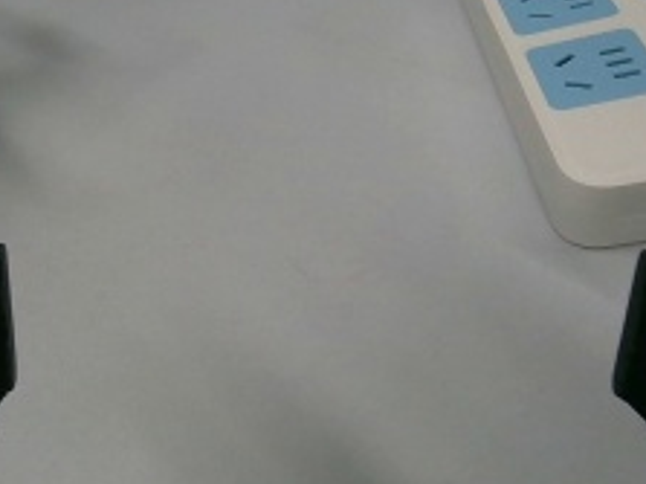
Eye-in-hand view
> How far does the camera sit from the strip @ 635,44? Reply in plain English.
21.1 centimetres, roughly.
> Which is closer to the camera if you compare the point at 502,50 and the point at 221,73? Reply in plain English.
The point at 502,50 is the nearer one.
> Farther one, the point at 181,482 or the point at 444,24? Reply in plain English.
The point at 444,24 is the more distant one.
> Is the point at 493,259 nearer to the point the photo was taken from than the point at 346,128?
yes
